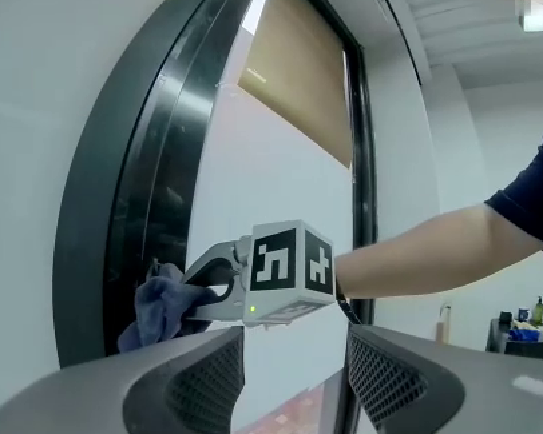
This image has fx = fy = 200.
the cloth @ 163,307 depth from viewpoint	20.5 cm
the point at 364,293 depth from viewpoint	21.3 cm
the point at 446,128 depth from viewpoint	116.5 cm
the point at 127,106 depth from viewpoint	23.8 cm
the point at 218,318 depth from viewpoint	20.4 cm
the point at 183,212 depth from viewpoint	33.5 cm
